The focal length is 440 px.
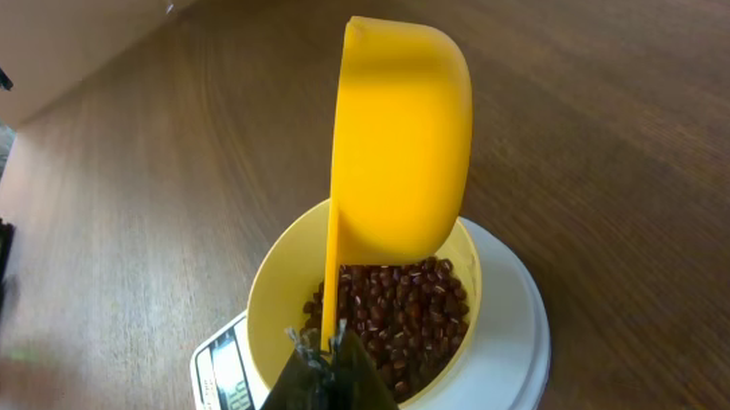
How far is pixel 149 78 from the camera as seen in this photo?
674mm

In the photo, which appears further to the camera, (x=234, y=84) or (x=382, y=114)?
(x=234, y=84)

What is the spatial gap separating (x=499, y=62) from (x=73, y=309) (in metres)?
0.469

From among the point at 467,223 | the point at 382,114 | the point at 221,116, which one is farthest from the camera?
the point at 221,116

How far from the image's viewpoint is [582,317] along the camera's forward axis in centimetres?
24.7

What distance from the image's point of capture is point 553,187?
0.980 ft

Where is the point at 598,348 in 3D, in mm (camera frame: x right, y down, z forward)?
(121, 75, 236)

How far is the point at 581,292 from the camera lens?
25.4 cm

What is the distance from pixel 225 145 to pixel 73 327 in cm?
23.4

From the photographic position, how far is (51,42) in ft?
2.450

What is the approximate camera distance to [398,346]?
222 mm

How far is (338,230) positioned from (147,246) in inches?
15.51

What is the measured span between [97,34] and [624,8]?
2.740 feet

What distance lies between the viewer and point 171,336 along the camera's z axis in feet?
1.142

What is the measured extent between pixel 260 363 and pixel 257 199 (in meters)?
0.219

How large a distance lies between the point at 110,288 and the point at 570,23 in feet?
1.606

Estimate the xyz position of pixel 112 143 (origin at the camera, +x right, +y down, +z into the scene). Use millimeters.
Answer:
(-359, -88, 593)

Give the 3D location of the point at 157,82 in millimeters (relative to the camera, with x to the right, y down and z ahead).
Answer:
(-322, -190, 651)

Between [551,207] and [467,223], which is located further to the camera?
[551,207]

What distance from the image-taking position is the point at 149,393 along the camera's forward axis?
0.324m

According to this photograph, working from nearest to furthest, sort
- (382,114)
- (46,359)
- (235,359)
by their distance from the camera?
1. (382,114)
2. (235,359)
3. (46,359)

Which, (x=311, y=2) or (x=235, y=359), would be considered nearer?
(x=235, y=359)

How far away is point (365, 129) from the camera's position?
0.096 meters
